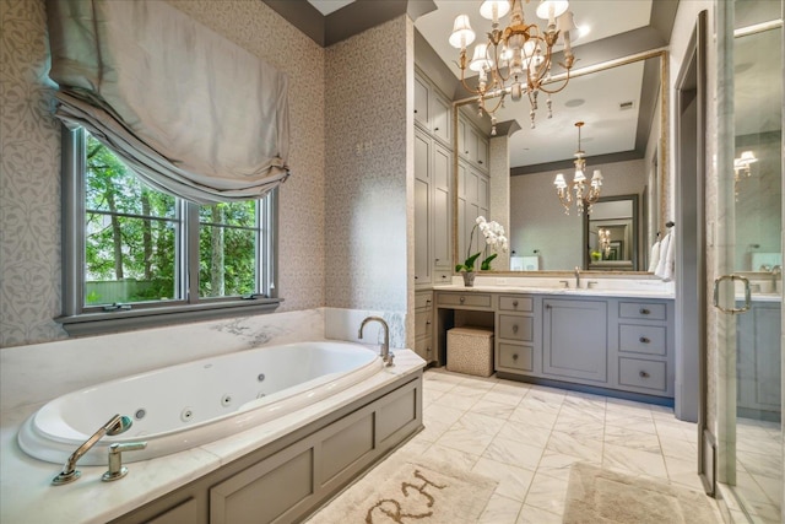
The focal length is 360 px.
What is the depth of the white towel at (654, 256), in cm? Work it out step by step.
Edge pixels: (656, 241), (652, 273)
Physical span ≈ 25.6 cm
Span in the image = sqrt((656 - 652)^2 + (273 - 241)^2) = 32 px
Distance = focal length * physical span / span in the image = 360 * 25.6 / 32 = 288.0 cm
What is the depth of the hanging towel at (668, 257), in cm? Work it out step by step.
Edge pixels: (673, 227), (667, 281)
Physical span ≈ 36.2 cm
Span in the image = sqrt((673 - 667)^2 + (281 - 227)^2) = 54 px
Distance = focal length * physical span / span in the image = 360 * 36.2 / 54 = 241.3 cm
